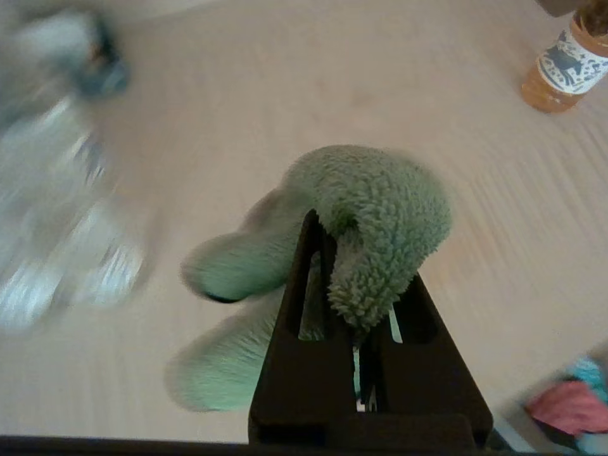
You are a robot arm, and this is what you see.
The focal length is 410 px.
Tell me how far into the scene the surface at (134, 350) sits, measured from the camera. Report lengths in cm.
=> 34.6
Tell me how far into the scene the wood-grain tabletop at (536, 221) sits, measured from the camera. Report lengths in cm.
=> 41.5
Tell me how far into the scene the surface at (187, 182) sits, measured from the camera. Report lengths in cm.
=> 40.7
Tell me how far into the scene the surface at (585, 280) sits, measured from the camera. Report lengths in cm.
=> 39.4
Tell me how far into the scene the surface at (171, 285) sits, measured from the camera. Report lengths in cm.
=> 36.8
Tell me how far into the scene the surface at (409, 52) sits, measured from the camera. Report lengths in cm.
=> 49.0
